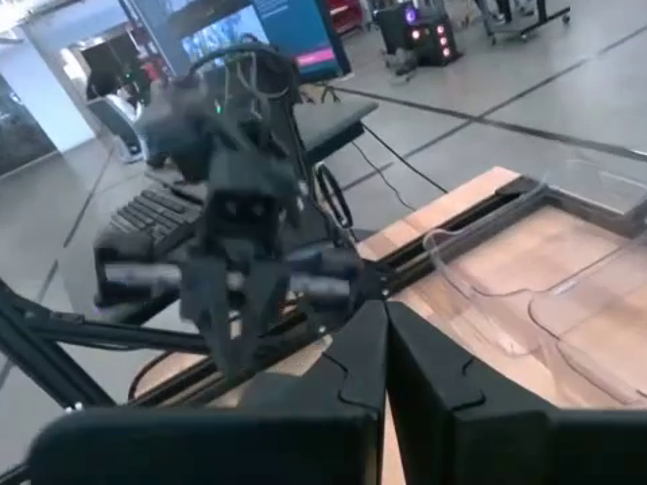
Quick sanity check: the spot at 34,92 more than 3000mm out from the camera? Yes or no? yes
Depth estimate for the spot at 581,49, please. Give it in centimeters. 368.9cm from the camera.
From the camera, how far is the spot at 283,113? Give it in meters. Roughly 0.581m.
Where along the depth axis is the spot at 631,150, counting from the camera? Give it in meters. The depth is 2.243m.
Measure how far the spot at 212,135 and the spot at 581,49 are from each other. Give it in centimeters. About 439.5cm.
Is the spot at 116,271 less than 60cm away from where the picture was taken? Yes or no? yes
